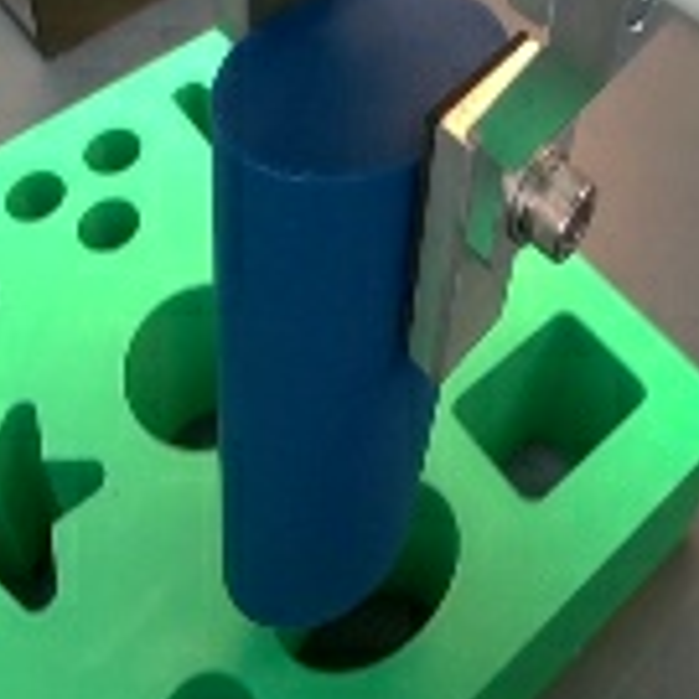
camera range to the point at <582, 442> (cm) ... 28.4
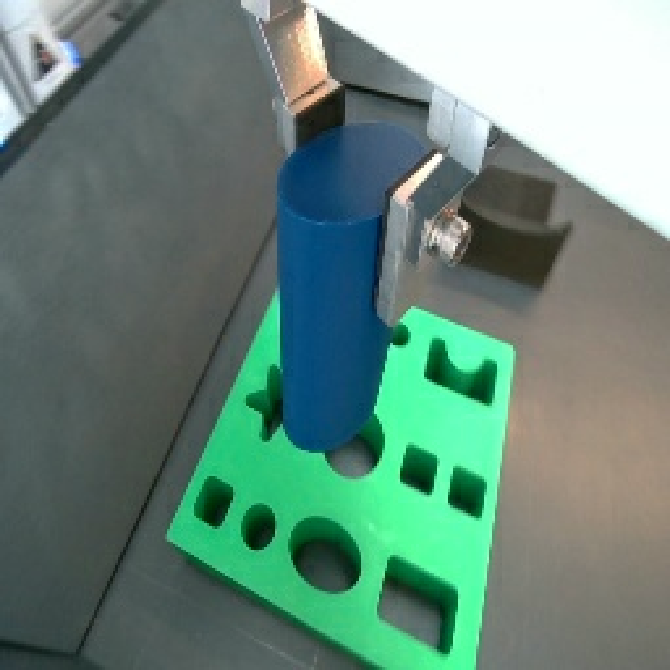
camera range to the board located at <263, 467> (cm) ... 33.3
